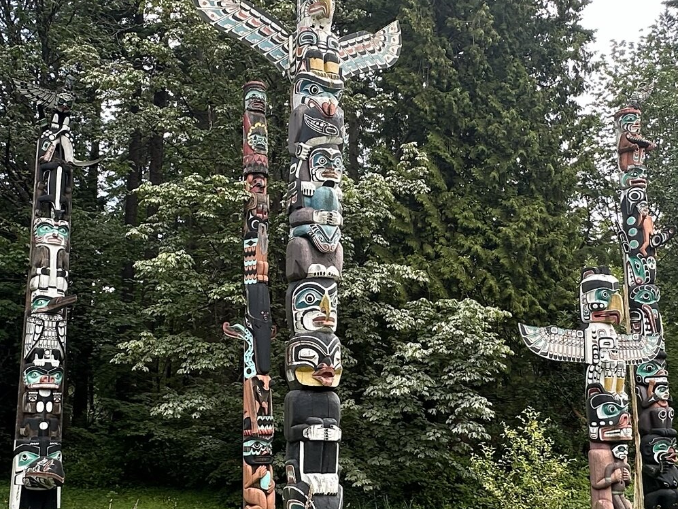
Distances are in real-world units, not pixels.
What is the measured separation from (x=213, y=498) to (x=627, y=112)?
10284 mm

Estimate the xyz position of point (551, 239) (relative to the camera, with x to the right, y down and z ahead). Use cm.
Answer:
(439, -29, 1447)

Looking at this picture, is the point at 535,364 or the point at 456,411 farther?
the point at 535,364

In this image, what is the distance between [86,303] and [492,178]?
959cm

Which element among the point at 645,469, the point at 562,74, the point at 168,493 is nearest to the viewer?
the point at 645,469

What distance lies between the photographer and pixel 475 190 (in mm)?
14993

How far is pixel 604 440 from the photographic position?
7775 millimetres

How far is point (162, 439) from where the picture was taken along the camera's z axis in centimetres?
1368

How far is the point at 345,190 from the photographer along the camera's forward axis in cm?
1152

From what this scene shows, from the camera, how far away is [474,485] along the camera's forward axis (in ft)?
40.7

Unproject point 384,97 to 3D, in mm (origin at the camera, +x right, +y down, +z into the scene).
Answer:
(939, -3250, 14685)

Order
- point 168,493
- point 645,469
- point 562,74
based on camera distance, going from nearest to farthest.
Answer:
point 645,469, point 168,493, point 562,74

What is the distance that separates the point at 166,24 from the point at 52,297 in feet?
22.1

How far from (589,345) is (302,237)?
13.2ft

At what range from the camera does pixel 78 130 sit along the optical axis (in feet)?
51.4

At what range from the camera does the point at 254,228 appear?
11182mm

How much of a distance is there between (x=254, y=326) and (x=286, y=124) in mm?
5721

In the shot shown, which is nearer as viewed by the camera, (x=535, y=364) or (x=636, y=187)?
(x=636, y=187)

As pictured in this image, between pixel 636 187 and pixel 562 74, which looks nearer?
pixel 636 187

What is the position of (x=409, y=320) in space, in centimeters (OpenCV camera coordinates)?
(119, 113, 1173)

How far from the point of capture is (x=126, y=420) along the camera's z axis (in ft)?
50.7

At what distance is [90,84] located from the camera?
13796 mm

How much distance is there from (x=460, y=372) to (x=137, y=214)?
10563 millimetres
